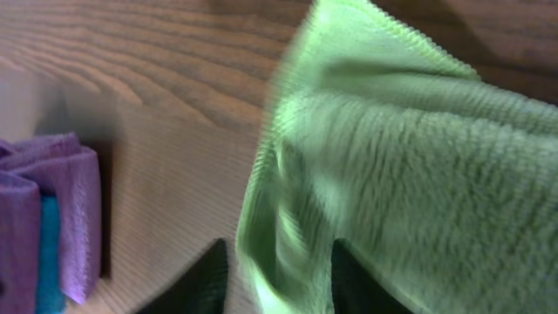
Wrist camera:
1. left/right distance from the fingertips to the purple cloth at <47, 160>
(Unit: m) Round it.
0.18 m to the left
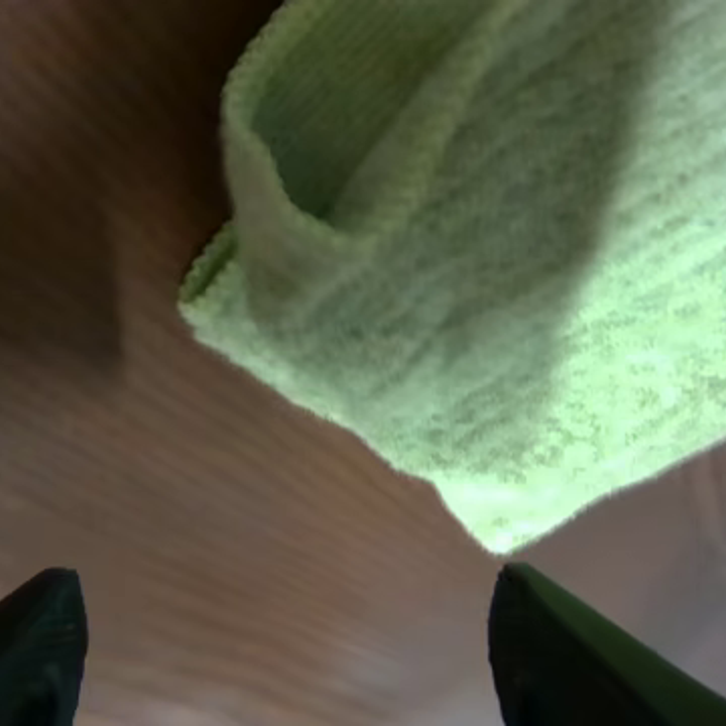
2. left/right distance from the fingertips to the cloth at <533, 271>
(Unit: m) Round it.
0.05 m to the right
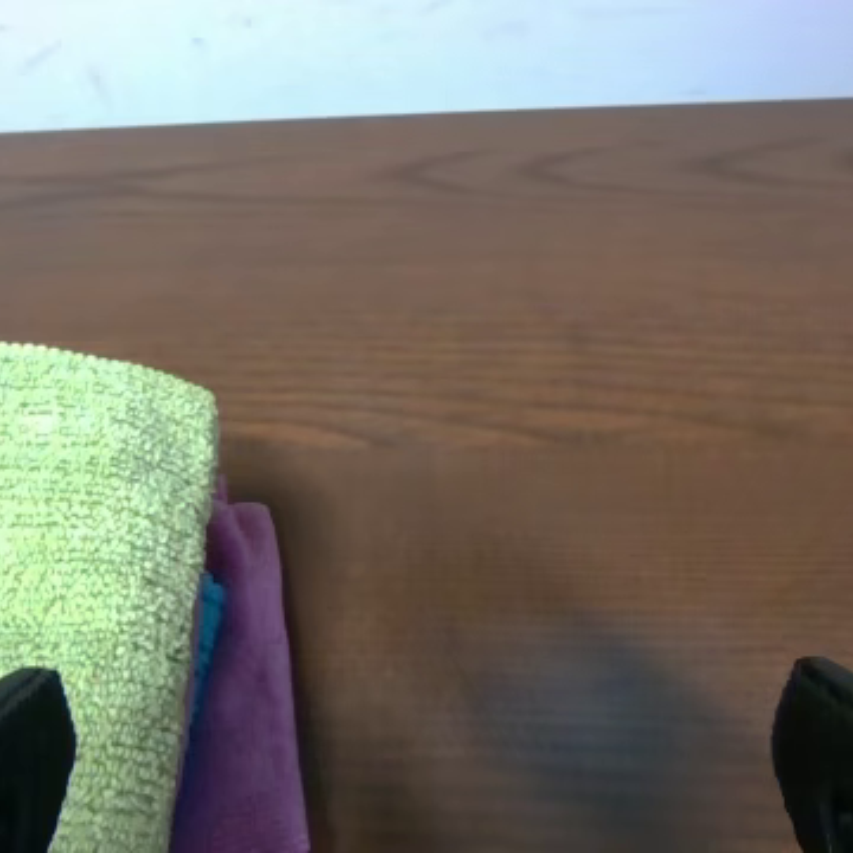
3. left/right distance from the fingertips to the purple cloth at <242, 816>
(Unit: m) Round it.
0.04 m to the left
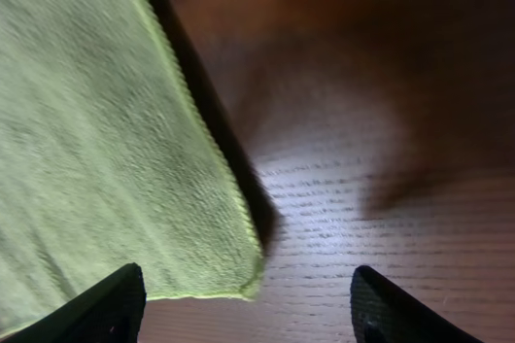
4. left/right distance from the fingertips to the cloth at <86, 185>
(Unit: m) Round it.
0.07 m to the left
